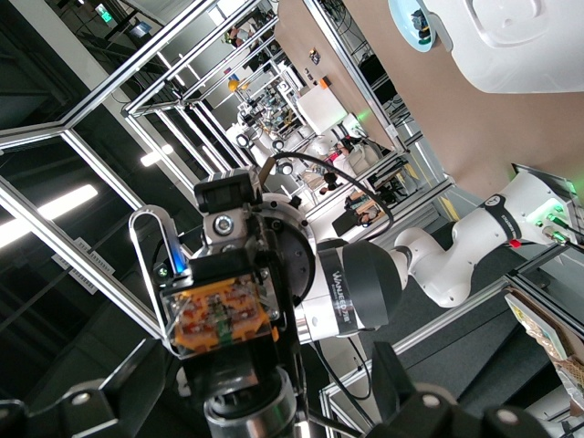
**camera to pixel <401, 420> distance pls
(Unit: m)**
0.096

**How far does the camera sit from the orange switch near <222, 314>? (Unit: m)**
0.114

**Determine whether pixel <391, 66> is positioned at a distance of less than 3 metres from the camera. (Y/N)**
Y

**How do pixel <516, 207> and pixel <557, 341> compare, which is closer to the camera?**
pixel <516, 207>

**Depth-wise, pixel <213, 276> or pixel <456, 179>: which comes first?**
pixel <213, 276>

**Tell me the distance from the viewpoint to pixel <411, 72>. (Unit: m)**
1.210

